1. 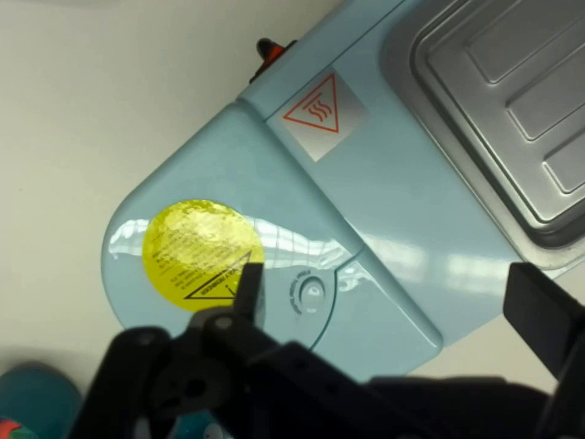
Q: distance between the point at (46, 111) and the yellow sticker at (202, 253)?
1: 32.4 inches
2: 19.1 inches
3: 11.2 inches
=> 3
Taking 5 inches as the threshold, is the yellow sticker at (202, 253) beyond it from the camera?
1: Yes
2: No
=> 1
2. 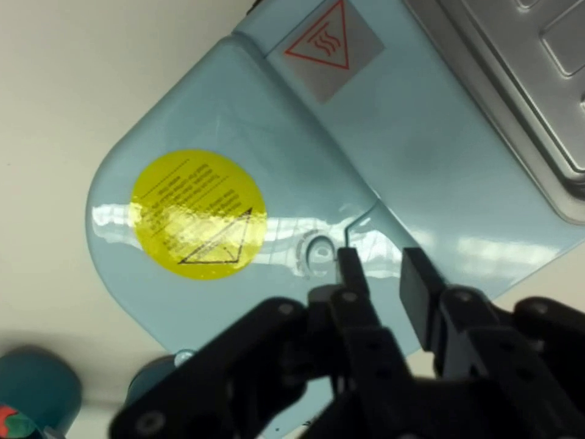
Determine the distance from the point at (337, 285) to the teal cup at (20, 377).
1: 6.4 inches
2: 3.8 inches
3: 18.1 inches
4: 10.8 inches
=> 3
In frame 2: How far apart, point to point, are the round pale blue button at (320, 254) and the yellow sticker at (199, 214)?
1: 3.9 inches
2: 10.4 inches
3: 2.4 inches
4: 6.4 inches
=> 3
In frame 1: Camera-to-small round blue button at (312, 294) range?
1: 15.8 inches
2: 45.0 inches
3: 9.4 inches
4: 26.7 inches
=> 3
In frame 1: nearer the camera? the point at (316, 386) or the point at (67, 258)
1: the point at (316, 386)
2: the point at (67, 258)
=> 1
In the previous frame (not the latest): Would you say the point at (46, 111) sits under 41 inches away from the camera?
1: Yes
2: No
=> 1
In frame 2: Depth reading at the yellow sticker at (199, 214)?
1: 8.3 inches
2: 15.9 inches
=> 1
